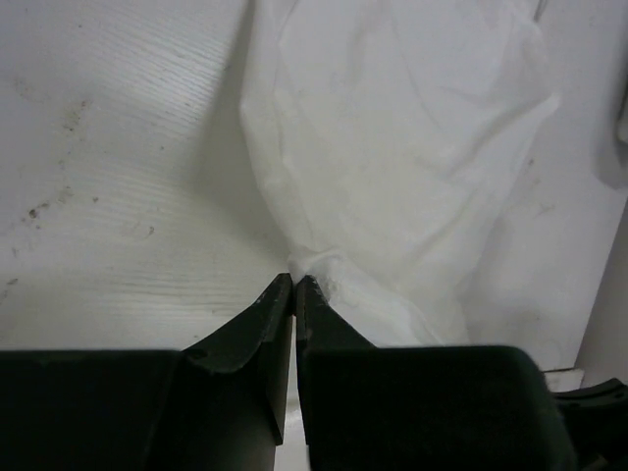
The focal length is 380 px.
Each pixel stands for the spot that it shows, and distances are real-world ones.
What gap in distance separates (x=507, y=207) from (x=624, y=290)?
1.493 ft

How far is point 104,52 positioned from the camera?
7.08 inches

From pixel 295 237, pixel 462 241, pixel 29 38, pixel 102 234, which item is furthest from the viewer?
pixel 462 241

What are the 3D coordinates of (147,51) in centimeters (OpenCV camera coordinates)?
(-8.0, -9.5, 19.0)

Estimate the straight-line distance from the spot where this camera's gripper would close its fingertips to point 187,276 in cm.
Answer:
10.4

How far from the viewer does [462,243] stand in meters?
0.39

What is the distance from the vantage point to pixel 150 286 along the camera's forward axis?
8.56 inches

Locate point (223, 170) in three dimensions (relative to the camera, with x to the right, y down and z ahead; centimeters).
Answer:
(-5.0, -4.2, 22.7)

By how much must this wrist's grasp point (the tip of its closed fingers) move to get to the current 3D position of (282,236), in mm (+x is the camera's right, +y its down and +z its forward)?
(-12, -19, 112)

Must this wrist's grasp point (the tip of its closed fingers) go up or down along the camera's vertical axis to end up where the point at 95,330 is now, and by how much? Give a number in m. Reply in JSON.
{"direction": "down", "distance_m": 0.032}

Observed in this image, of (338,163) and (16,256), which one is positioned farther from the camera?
(338,163)

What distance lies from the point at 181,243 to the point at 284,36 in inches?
5.47

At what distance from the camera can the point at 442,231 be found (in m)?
0.36

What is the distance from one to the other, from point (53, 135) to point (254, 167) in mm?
106

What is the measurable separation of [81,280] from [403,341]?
26.1 centimetres

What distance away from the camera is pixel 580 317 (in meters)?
0.65

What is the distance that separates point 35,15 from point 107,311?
0.14m

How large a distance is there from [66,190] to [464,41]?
1.063 feet

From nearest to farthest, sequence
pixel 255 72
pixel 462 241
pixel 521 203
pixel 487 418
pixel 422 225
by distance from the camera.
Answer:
pixel 487 418, pixel 255 72, pixel 422 225, pixel 462 241, pixel 521 203

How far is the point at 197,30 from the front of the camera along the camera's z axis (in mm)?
202

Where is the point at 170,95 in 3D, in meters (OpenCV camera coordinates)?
(-0.072, -0.077, 0.201)

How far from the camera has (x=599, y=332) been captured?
0.71 m

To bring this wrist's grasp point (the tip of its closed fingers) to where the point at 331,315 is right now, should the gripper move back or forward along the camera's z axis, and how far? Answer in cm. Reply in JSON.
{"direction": "back", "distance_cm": 5.1}

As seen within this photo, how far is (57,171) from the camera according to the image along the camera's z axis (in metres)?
0.18

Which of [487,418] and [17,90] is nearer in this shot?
[487,418]

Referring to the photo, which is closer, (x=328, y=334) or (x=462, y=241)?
(x=328, y=334)

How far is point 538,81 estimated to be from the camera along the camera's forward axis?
16.06 inches
